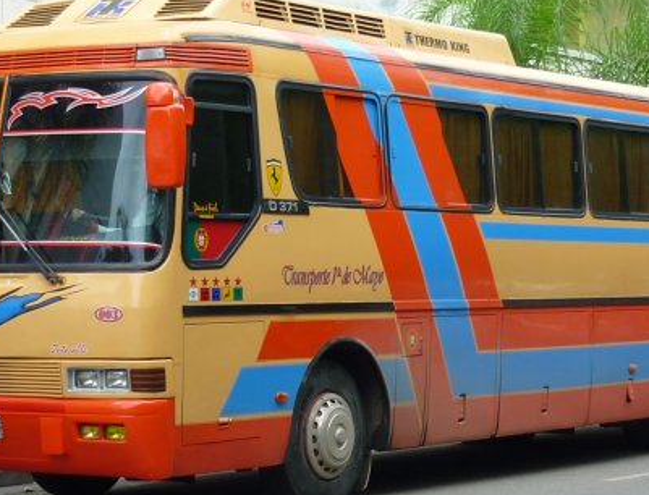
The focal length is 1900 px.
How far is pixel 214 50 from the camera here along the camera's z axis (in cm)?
1241

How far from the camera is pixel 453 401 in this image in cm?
1444

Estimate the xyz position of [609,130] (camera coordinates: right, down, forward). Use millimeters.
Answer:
(2497, -1028, 16671)

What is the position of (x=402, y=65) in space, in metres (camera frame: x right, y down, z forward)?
(0.58, -1.37, 14.31)

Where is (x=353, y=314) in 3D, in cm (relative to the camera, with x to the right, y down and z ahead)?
(21, 48, 1344)

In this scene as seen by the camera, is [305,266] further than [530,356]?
No

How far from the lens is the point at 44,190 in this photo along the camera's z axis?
12.1 m

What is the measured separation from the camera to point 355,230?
1345 cm

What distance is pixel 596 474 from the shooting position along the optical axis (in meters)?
15.9

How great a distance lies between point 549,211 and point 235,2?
12.6 ft

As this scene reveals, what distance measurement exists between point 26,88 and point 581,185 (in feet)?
18.6

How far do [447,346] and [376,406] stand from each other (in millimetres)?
925

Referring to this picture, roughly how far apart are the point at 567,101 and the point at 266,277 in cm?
455

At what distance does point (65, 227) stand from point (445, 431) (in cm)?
379

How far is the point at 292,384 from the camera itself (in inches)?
503

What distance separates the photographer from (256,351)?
1252cm

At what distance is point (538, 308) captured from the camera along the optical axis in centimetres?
1552

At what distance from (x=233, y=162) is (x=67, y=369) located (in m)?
1.77

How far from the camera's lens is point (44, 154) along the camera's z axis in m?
12.2

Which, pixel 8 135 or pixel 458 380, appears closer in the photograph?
pixel 8 135
